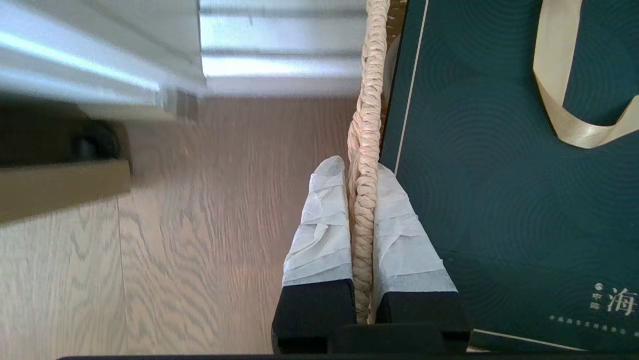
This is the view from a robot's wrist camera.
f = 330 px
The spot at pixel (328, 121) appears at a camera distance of 0.431 m.
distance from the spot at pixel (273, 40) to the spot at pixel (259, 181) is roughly 0.176 m
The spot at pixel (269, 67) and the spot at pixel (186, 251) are 0.264 m apart.
